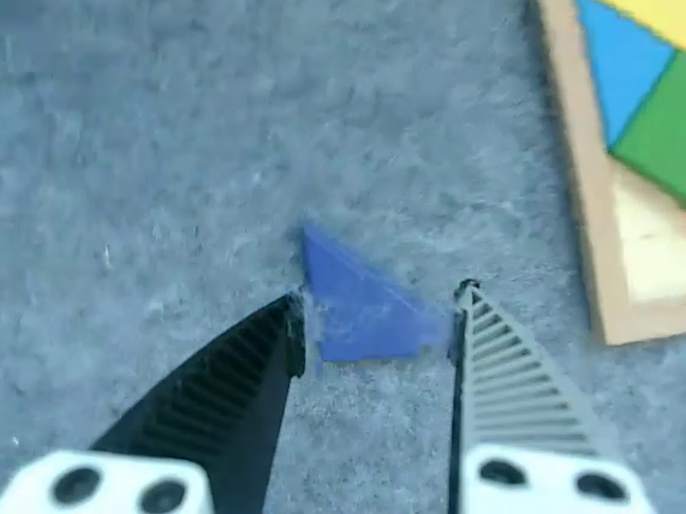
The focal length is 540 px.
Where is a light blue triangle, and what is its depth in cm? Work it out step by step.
Pixel: (628, 58)
Opposite edges: (593, 71), (673, 54)
Size in the image = sqrt((673 - 593)**2 + (71 - 54)**2) = 82 px
Real size ~ 2.3 cm
Depth = focal length * real size / size in the image = 540 * 2.3 / 82 = 15.1 cm
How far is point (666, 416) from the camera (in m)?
0.182
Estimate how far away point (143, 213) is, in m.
0.180
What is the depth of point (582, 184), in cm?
16.5
